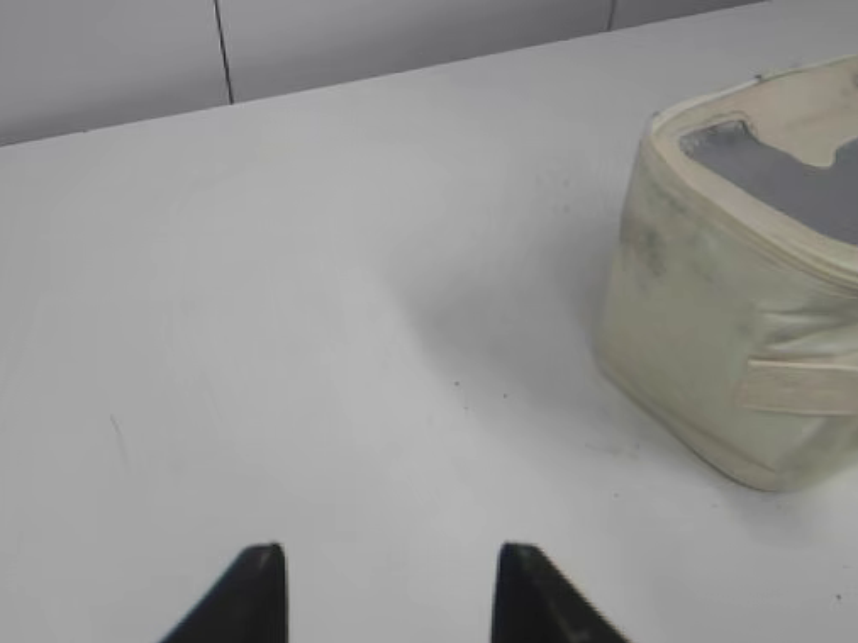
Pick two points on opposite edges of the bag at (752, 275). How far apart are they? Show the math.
Actual size ≈ 19.9 cm
Edge pixels: (752, 80), (752, 487)
Size in the image = 487 − 80 = 407 px
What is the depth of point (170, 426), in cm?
46.1
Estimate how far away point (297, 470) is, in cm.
43.8
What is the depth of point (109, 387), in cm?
48.2
